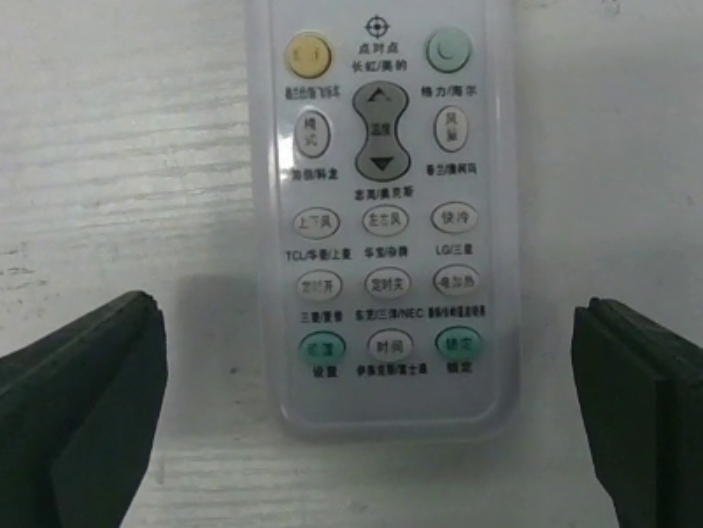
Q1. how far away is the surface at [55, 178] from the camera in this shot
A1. 163 mm

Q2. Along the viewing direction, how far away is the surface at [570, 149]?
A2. 156 mm

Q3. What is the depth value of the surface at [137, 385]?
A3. 137 mm

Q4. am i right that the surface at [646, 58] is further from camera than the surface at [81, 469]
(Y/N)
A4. Y

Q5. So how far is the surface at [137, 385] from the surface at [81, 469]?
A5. 26 mm

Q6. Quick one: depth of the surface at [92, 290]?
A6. 166 mm

